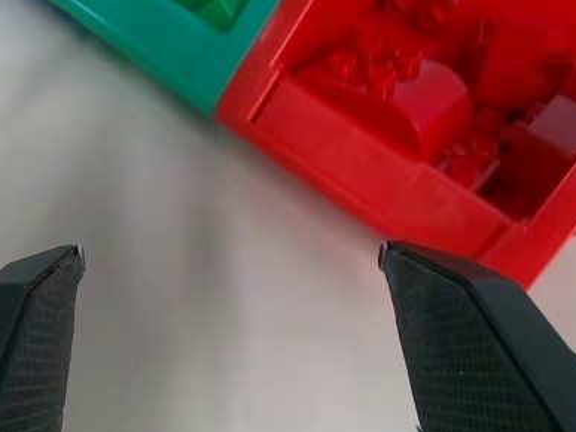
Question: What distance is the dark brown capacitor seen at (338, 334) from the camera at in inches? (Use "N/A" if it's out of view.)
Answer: N/A

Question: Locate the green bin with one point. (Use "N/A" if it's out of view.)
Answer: (142, 9)

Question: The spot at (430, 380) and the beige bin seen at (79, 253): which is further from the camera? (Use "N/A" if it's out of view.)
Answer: N/A

